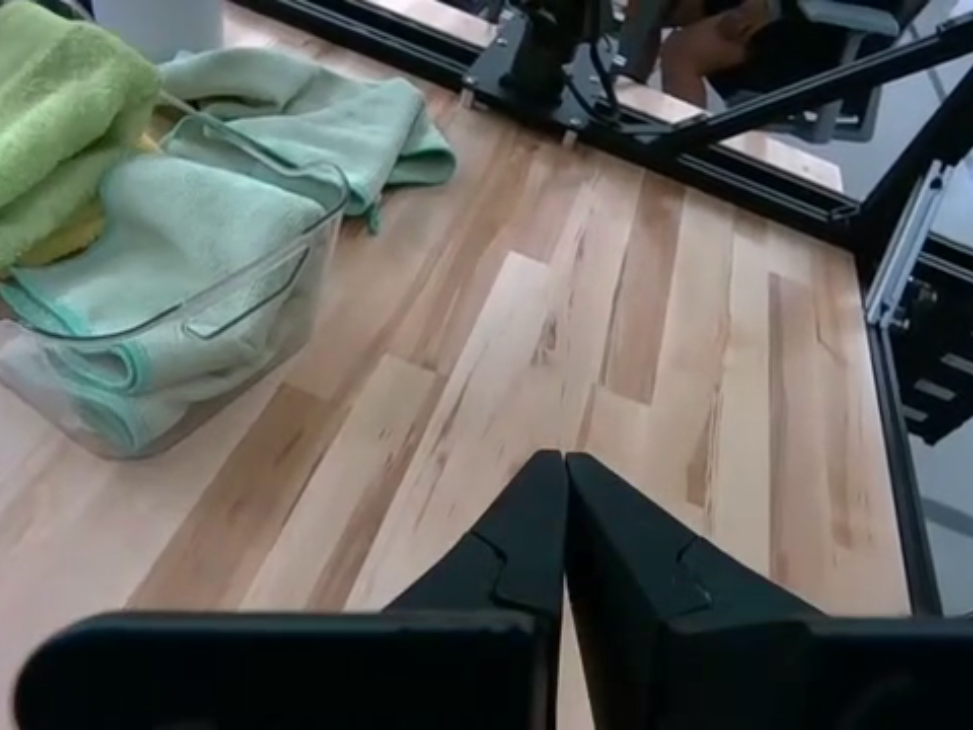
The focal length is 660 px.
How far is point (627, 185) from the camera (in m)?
0.63
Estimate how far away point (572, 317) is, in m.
0.49
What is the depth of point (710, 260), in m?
0.58
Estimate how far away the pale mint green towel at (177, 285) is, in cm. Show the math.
Physical size ≈ 14.4 cm
Edge pixels: (69, 396), (275, 186)
Size in the image = √((275 - 69)² + (396 - 186)²) = 294 px
Distance = focal length × physical size / size in the image = 660 × 14.4 / 294 = 32.3 cm
